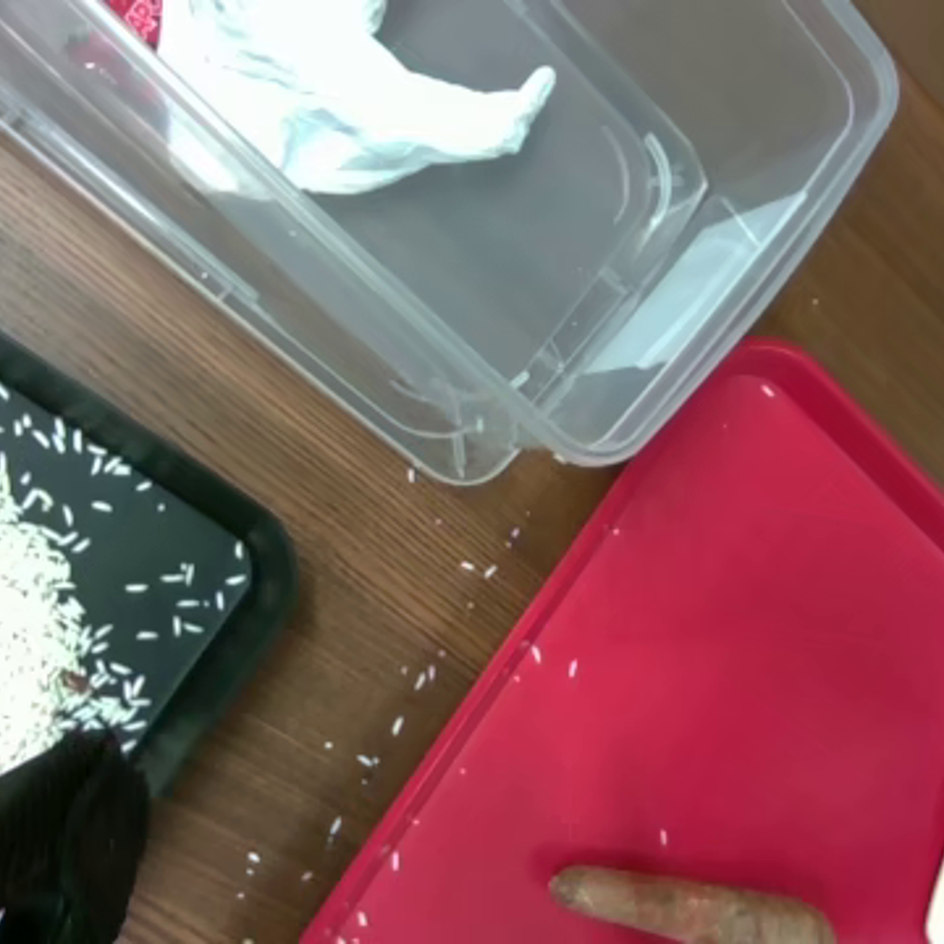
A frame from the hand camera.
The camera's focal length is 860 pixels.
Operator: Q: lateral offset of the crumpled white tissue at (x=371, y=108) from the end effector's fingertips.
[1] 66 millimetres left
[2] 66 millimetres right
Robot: 1
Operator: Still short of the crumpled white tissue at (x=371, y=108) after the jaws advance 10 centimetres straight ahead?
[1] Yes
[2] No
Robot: 1
